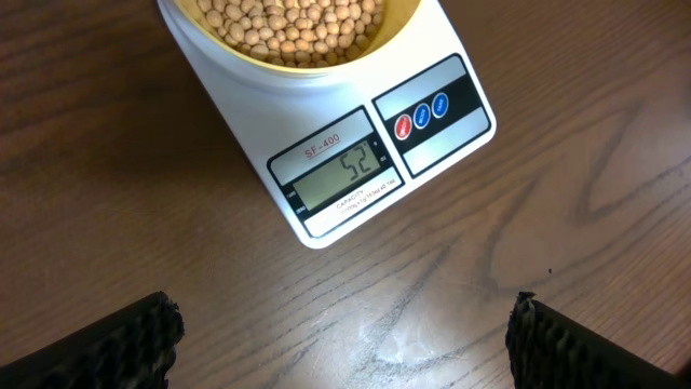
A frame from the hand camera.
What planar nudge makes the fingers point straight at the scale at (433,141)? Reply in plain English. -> For a straight-on approach to the scale at (433,141), shift the end effector 5.5 cm right and 0.4 cm up.
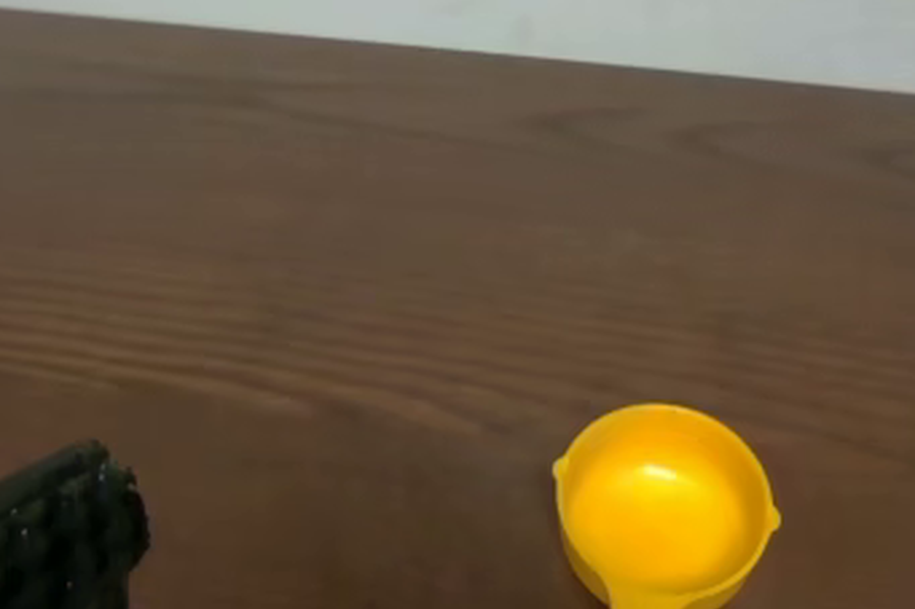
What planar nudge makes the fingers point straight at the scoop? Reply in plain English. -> For a straight-on approach to the scoop, shift the end effector 3.6 cm right and 14.8 cm down.
